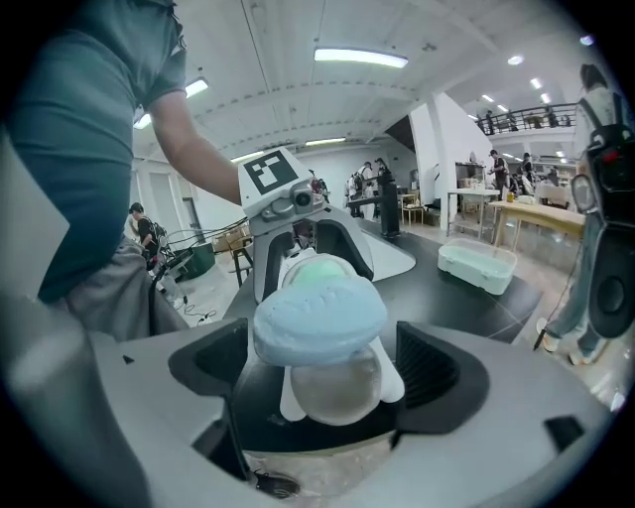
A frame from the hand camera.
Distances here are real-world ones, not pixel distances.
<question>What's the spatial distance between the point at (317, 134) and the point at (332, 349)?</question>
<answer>Estimated: 4.985 m.</answer>
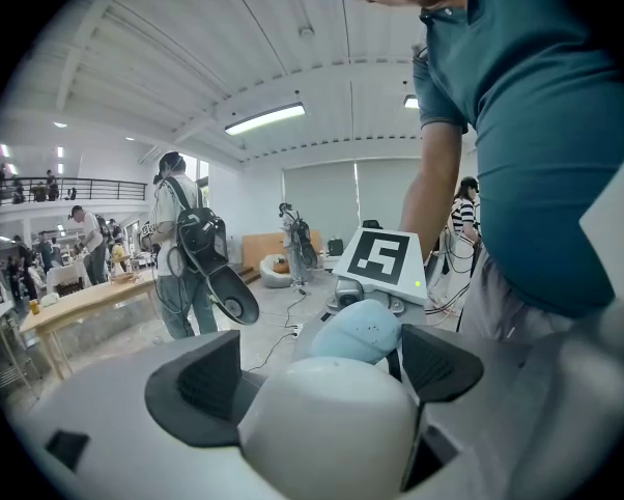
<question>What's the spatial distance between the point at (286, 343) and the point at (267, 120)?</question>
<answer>Estimated: 2.618 m.</answer>
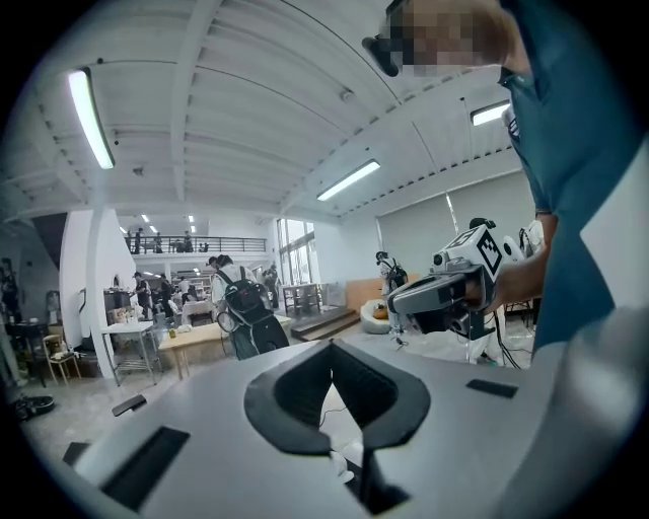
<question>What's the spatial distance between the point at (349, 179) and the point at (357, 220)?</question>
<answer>Estimated: 1.992 m.</answer>
